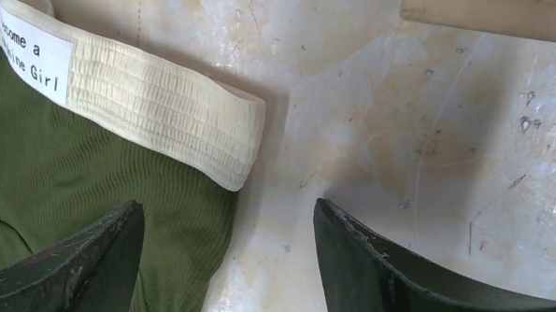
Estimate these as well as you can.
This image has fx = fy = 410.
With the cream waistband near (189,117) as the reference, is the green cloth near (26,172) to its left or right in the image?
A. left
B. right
A.
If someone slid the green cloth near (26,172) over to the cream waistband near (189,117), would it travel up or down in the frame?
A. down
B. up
B.
